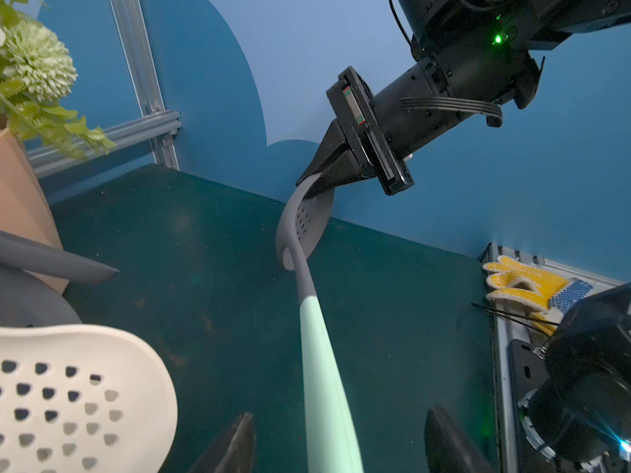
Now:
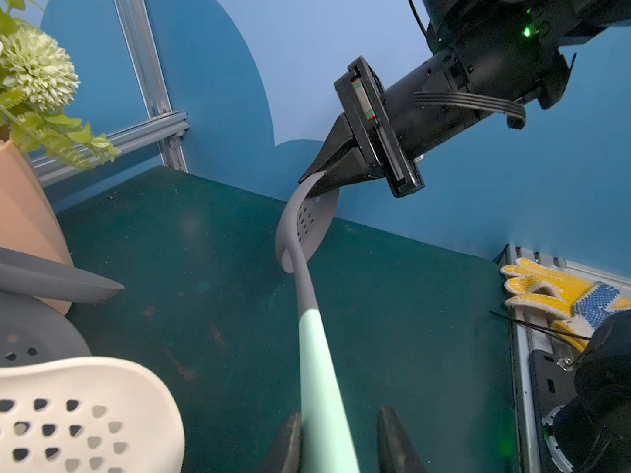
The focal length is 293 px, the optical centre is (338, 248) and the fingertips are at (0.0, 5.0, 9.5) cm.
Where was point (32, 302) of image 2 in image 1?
[31, 280]
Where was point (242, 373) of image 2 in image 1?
[233, 360]
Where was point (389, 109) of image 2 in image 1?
[377, 114]
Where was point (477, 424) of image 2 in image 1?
[458, 407]
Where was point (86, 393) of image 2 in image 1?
[84, 360]
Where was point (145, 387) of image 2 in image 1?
[141, 360]
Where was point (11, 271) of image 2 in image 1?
[11, 245]
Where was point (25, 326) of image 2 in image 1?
[24, 302]
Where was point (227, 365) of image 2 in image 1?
[218, 353]
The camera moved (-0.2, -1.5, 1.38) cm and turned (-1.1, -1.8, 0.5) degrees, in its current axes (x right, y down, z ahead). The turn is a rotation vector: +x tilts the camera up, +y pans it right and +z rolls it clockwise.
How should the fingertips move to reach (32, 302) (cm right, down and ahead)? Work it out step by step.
Same point in image 1: (31, 280)
Lens distortion: small
Corrected for the turn = (31, 280) rotated by (1.1, 1.8, -0.5) degrees = (51, 276)
Disparity in y = 276 − 302 = -26 px
Pixels from centre = 276 − 248 = 28 px
Depth = (focal length × move down − pixels from centre × move ahead) / disparity = (293 × (-1.5) − 28 × 1.38) / (-26) = (-439.5 − 38.64) / (-26) = -478.14 / (-26) = 18.4 cm
Right of the camera ≈ -19.3 cm
Down from the camera ≈ 3.1 cm
From the fingertips = (right, down, depth) − fingertips = (-19.3, 3.1, 18.4) − (0.0, 5.0, 9.5) = (-19.3, -1.9, 8.9) cm
Between the fingers? no
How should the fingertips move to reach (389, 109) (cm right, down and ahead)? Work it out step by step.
Same point in image 1: (377, 114)
Lens distortion: small
Corrected for the turn = (377, 114) rotated by (1.1, 1.8, -0.5) degrees = (386, 106)
Disparity in x = 386 − 389 = -3 px, too small to triangulate
Depth ≈ 22.1 cm
Right of the camera ≈ 3.9 cm
Down from the camera ≈ -9.9 cm
From the fingertips = (right, down, depth) − fingertips = (3.9, -9.9, 22.1) − (0.0, 5.0, 9.5) = (3.9, -14.9, 12.6) cm
Between the fingers? no
